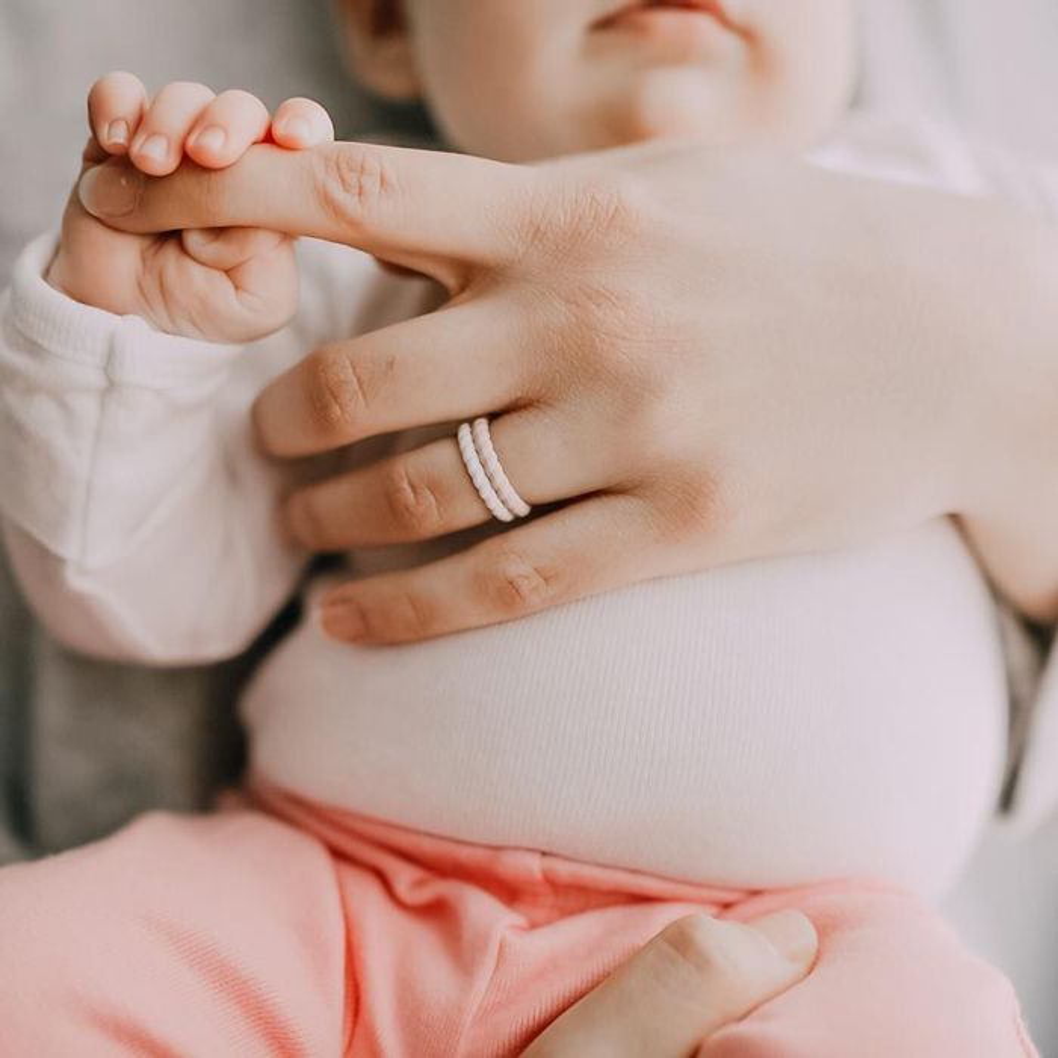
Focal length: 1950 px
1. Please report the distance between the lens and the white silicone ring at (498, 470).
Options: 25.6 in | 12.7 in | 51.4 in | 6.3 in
12.7 in
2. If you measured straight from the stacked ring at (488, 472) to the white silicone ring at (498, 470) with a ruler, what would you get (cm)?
0.2 cm
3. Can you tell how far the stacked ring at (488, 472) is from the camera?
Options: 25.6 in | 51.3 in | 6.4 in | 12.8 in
12.8 in
